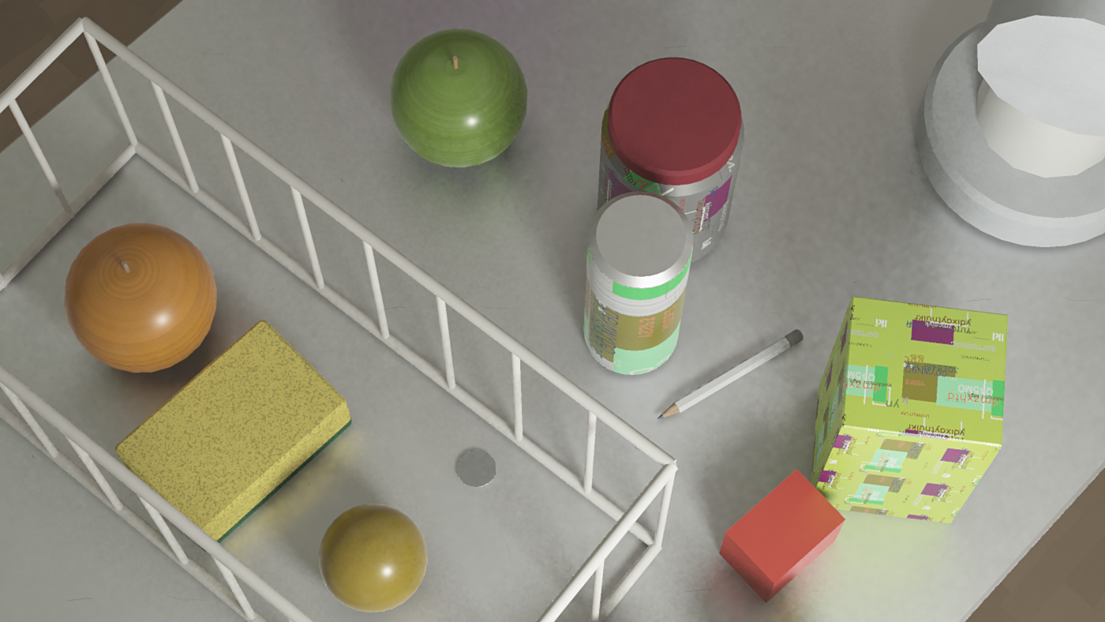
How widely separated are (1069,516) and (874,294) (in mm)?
761

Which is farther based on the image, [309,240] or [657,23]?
[657,23]

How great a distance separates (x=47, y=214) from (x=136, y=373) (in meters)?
0.114

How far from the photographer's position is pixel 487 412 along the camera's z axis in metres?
1.112

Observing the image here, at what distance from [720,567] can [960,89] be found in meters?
0.309

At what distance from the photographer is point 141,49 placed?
1.205 metres

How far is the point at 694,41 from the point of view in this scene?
1207 mm

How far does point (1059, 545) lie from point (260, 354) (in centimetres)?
96.3

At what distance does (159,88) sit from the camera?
41.19 inches

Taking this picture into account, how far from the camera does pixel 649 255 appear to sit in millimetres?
1009

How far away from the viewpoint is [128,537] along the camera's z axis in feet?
3.585

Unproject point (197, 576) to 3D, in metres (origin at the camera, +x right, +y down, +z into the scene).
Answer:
(-0.189, 0.141, 1.078)

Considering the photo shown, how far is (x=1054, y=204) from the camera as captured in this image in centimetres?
112.9

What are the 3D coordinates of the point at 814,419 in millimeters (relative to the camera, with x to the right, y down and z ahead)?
(145, 60, 1119)

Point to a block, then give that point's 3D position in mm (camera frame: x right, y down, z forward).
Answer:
[781, 535], at (119, 117, 1050)

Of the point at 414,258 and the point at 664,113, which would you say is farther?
the point at 414,258

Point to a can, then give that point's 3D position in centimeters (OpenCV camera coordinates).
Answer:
(636, 281), at (4.2, -1.5, 100.6)

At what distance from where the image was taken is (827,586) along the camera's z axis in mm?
1083

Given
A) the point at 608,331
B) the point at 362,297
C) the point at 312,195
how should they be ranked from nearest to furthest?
1. the point at 312,195
2. the point at 608,331
3. the point at 362,297
